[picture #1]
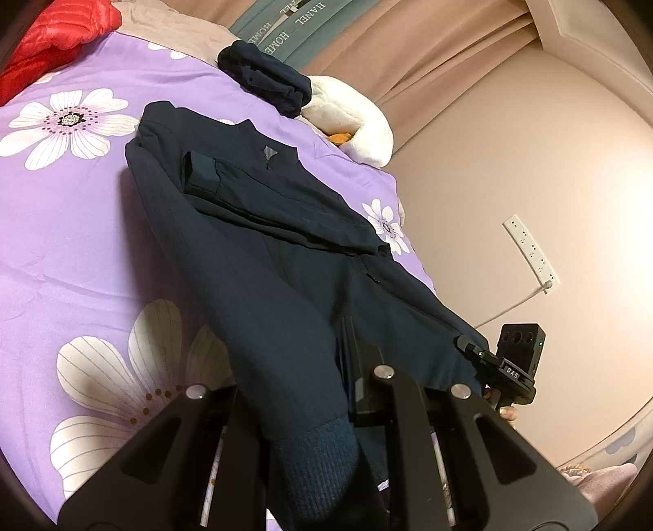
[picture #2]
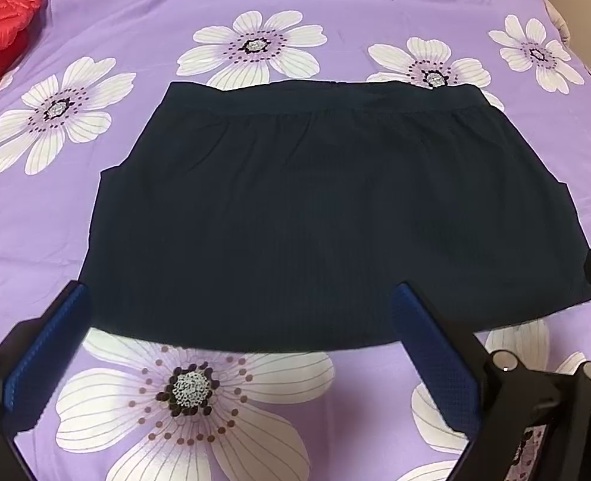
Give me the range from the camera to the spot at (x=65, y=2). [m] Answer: 0.55 m
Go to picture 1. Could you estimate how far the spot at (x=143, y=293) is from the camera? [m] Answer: 0.19 m
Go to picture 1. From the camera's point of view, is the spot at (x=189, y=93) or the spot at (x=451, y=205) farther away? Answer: the spot at (x=451, y=205)
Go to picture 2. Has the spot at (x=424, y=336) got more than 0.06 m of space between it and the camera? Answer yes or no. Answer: yes
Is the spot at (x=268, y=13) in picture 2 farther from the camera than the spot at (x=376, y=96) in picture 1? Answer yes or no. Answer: no
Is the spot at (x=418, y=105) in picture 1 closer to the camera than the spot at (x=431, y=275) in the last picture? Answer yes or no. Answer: no
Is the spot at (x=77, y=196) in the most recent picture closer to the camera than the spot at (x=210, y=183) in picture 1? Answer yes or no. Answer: no
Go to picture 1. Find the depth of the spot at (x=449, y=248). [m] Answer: 1.23 m
